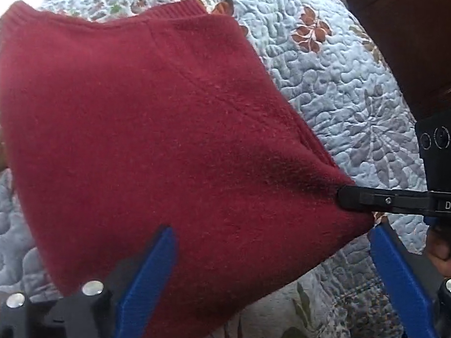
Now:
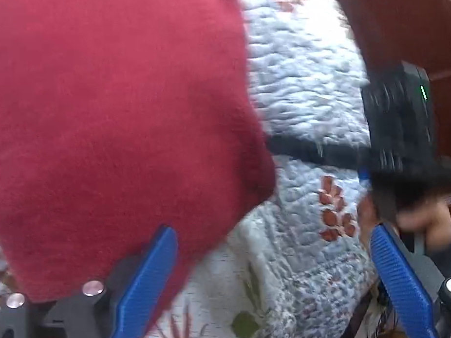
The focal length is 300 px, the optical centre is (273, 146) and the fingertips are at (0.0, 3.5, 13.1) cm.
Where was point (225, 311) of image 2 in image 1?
[274, 328]
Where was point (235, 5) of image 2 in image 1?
[256, 59]
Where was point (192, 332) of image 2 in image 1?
out of view
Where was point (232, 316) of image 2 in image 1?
[281, 332]
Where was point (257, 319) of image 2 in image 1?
[307, 333]
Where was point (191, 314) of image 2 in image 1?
[243, 330]
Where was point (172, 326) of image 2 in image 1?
out of view
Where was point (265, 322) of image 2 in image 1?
[317, 335]
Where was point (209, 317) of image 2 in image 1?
[259, 332]
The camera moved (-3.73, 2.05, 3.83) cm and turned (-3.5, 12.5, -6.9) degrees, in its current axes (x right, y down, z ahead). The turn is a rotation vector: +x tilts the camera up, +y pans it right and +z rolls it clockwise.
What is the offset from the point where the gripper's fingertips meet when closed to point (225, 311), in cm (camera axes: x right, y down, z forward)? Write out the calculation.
Same point in image 1: (274, 328)
Lens distortion: too large to triangulate
Estimated depth: about 24.0 cm
Right of the camera: about -4.4 cm
Down from the camera: about 15.0 cm
From the fingertips = (right, down, depth) - fingertips = (-4.4, 15.0, 24.0) - (0.0, 3.5, 13.1) = (-4.4, 11.5, 10.9) cm
Between the fingers? no
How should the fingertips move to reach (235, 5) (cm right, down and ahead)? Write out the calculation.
Same point in image 1: (256, 59)
Lens distortion: too large to triangulate
Estimated depth: about 24.7 cm
Right of the camera: about -3.5 cm
Down from the camera: about -12.7 cm
From the fingertips = (right, down, depth) - fingertips = (-3.5, -12.7, 24.7) - (0.0, 3.5, 13.1) = (-3.5, -16.2, 11.6) cm
Between the fingers? no
